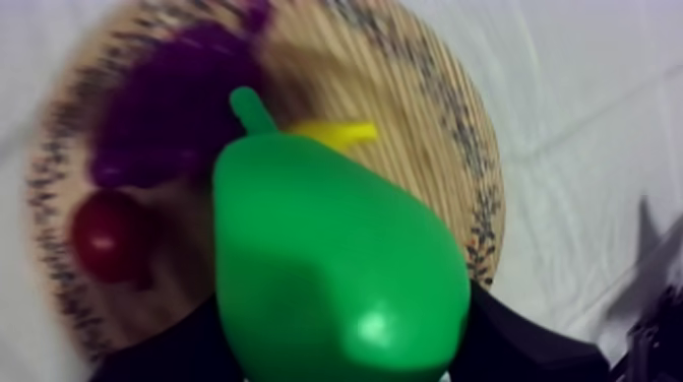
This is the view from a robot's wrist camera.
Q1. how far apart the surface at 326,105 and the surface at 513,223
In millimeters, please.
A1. About 168 millimeters.

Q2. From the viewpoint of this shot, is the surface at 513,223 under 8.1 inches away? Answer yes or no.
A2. No.

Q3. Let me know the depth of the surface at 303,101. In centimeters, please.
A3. About 23.4 centimeters.

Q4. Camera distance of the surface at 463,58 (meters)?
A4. About 0.255 meters.

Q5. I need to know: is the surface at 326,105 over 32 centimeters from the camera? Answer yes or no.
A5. No.

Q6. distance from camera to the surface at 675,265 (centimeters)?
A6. About 35.6 centimeters.

